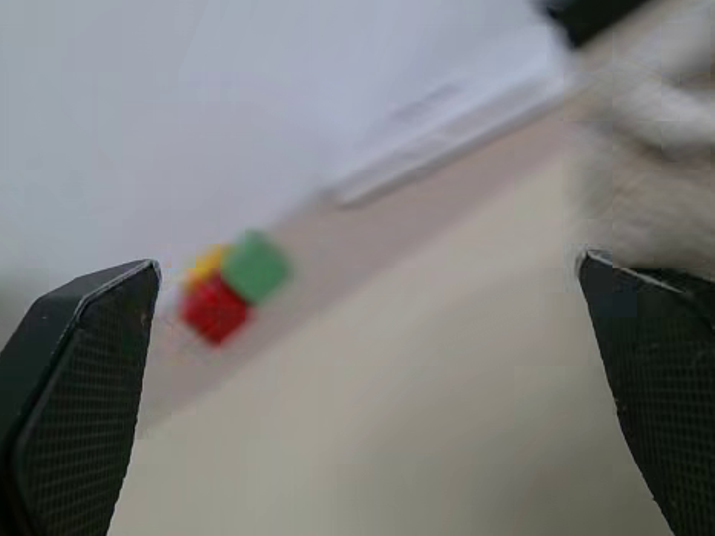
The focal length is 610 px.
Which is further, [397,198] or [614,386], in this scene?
[397,198]

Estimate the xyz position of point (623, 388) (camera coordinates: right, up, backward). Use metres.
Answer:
(0.039, -0.017, -0.091)

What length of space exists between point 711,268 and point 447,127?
0.35 m

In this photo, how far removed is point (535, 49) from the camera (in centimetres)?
40.4

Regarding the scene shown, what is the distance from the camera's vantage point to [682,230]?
8.3 centimetres

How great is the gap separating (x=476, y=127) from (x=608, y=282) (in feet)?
1.12

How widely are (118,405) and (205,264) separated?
441mm

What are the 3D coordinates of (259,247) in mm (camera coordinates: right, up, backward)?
(-74, 16, -457)

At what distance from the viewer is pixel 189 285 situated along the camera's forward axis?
1.579ft

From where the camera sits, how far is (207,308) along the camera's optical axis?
454mm

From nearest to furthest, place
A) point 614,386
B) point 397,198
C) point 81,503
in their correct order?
point 81,503 → point 614,386 → point 397,198

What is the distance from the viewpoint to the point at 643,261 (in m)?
0.09

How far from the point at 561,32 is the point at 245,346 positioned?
31.1 centimetres

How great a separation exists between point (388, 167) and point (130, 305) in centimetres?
38.7

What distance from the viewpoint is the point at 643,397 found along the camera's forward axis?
8.5cm

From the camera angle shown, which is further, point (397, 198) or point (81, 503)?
point (397, 198)

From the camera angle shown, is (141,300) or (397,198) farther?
(397,198)

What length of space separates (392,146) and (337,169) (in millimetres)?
63

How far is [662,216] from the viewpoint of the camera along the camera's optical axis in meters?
0.08

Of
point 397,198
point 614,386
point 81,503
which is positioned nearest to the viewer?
point 81,503

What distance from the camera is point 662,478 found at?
82 millimetres

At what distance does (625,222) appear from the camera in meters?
0.09

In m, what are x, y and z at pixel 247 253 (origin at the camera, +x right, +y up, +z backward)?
(-0.084, 0.012, -0.459)
